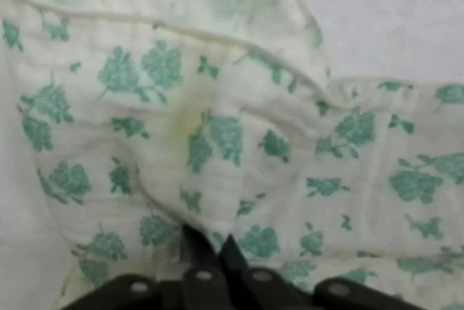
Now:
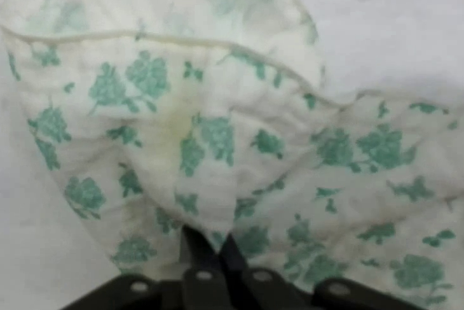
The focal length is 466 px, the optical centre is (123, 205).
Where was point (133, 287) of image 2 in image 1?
on the gripper
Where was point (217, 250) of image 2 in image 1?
on the gripper
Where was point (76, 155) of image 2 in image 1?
moved
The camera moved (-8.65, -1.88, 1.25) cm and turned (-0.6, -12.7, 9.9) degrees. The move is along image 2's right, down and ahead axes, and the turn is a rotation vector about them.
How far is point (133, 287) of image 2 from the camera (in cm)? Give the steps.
Same point in image 1: it moves with the camera, so can't triangulate
Estimated depth ≈ 11.9 cm
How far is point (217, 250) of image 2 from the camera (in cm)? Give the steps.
Same point in image 1: it moves with the camera, so can't triangulate
Estimated depth ≈ 14.7 cm
